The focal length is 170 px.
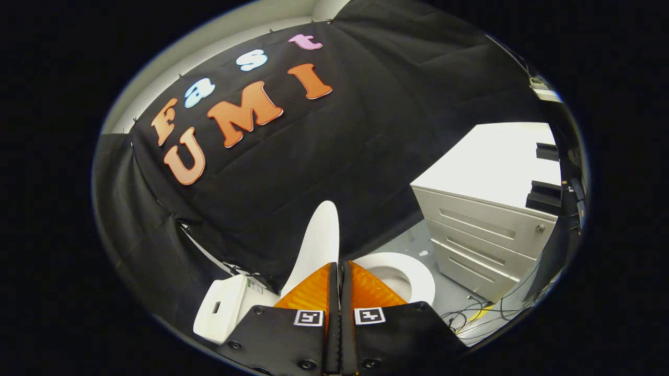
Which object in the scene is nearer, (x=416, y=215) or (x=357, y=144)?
(x=357, y=144)

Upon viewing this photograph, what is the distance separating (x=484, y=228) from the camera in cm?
27.5

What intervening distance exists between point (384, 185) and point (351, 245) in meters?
0.553

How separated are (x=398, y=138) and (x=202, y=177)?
4.181 ft

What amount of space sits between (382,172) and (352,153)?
24.2 cm

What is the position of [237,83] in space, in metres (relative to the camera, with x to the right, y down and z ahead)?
(-0.630, -0.782, 0.679)

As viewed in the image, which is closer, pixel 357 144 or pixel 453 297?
pixel 453 297

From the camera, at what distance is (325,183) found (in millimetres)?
1003

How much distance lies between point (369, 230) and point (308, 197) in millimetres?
523

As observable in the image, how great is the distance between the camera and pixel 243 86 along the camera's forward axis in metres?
0.697

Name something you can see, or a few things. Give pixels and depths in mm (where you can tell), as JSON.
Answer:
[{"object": "seat ring", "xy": [415, 271]}, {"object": "grey drawer cabinet", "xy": [483, 237], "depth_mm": 289}, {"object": "white cistern", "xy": [222, 308]}, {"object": "toilet lid", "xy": [320, 241]}, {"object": "floor", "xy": [405, 240], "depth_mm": 1193}]

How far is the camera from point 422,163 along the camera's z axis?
3.595 ft

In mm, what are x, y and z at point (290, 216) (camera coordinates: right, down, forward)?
(-309, 156, 1029)

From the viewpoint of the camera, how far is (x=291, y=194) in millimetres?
978

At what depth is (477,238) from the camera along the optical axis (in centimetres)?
31.4

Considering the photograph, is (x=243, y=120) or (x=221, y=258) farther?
(x=221, y=258)

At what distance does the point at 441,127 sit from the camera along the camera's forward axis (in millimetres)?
953

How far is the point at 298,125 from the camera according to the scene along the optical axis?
33.84 inches
